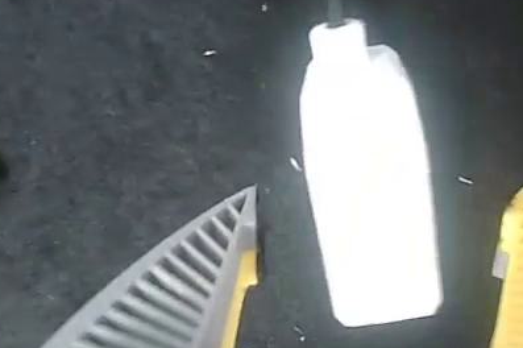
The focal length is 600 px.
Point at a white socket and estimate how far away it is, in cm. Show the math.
Pixel: (368, 197)
Opposite edges: (342, 25), (394, 321)
Span in pixels = √((394 − 342)² + (321 − 25)²) = 301 px
Actual span ≈ 6.3 cm
Distance = focal length × actual span / span in pixels = 600 × 6.3 / 301 = 12.6 cm
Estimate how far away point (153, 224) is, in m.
0.143
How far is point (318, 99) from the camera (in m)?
0.116
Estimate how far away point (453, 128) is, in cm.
13.5
